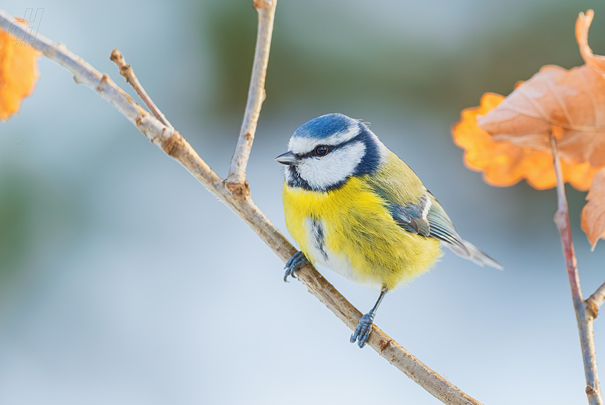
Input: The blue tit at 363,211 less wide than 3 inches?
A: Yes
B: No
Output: A
